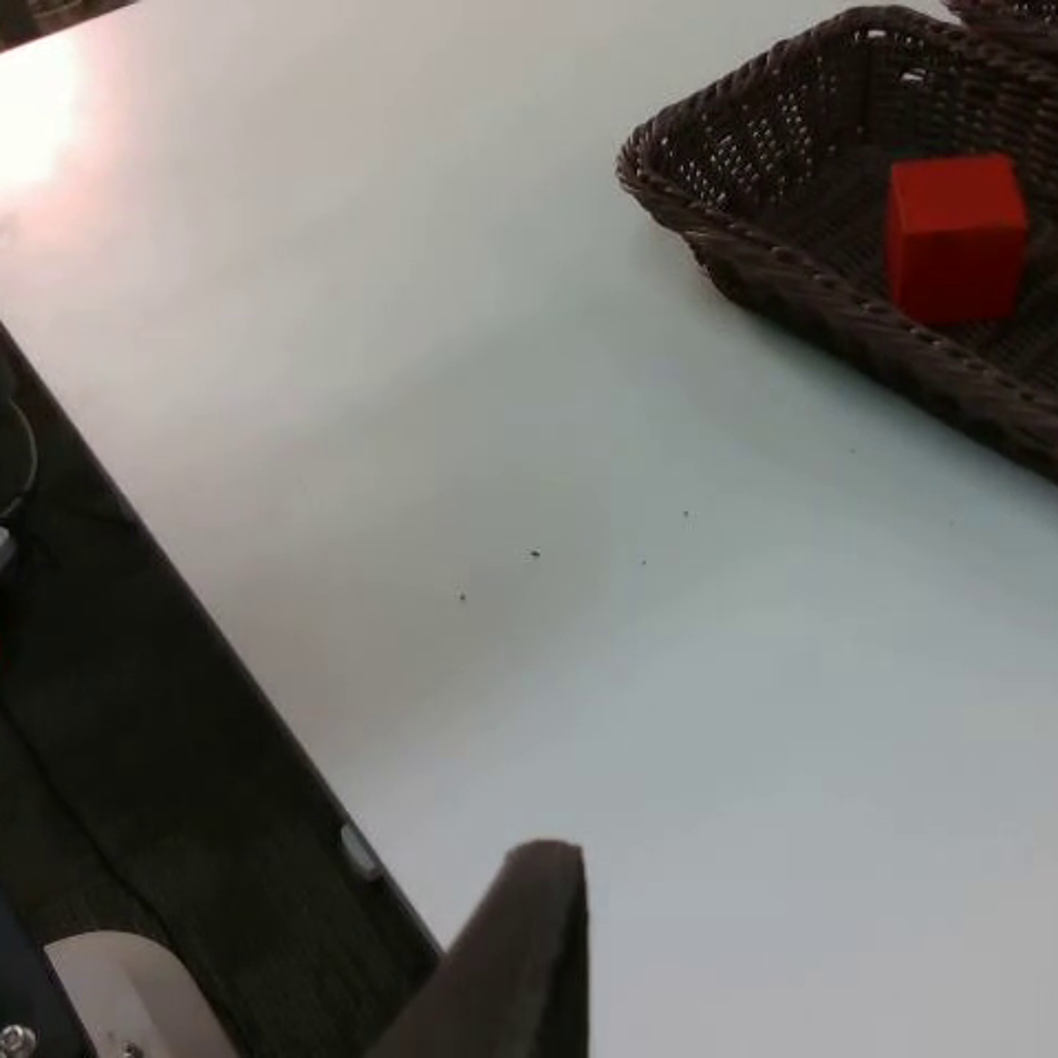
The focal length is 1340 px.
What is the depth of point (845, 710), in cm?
47.0
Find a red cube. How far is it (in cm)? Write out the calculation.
Position in the image: (957, 214)
Opposite edges: (951, 160), (963, 321)
Apparent size = √((963 - 951)² + (321 - 160)²) = 161 px
Actual size ≈ 6.7 cm
Distance from the camera = focal length × actual size / apparent size = 1340 × 6.7 / 161 = 55.8 cm
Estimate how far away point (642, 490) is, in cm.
55.0
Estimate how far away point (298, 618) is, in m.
0.519
